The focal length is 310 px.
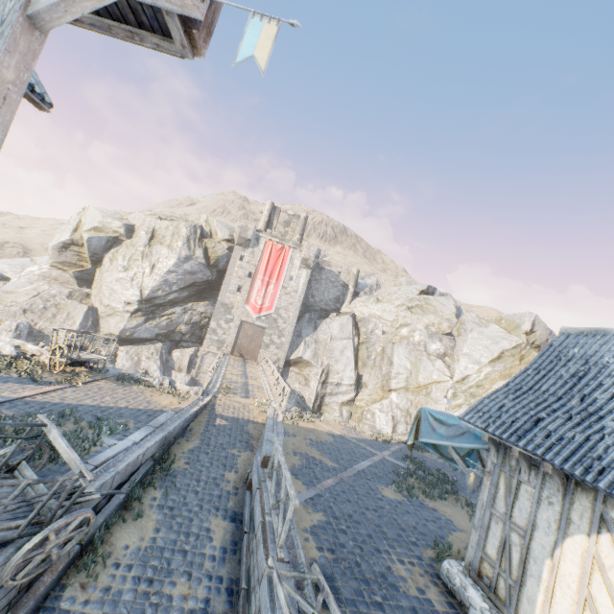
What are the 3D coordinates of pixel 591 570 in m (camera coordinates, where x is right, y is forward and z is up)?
(4.37, 4.72, -4.05)

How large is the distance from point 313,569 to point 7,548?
498cm

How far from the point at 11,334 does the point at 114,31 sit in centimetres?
3284

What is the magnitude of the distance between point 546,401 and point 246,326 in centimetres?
3020

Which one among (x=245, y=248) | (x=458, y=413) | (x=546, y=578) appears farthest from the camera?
(x=245, y=248)

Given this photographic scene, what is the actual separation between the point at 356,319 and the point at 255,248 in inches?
582

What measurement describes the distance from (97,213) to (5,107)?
40.8 m

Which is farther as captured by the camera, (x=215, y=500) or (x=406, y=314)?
(x=406, y=314)

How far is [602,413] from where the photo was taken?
18.4 ft

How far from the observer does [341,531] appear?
24.4 ft

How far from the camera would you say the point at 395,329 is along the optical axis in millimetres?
35281

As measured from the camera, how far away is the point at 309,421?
16.3 metres

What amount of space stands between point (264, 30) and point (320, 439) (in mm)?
14193

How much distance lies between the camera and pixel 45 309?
3023 centimetres

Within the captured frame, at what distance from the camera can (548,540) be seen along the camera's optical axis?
538 centimetres

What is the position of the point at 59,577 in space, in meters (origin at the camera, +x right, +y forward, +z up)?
(-4.83, 5.98, -5.26)

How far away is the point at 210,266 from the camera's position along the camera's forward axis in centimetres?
3531

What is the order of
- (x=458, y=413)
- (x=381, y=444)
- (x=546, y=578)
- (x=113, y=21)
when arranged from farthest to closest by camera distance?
(x=458, y=413)
(x=381, y=444)
(x=546, y=578)
(x=113, y=21)

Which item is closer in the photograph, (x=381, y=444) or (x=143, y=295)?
(x=381, y=444)

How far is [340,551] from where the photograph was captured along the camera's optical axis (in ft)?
22.1

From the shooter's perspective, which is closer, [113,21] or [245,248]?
[113,21]

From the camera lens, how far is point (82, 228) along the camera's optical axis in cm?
3559

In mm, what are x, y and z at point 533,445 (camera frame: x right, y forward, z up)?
(4195, 5676, -2563)
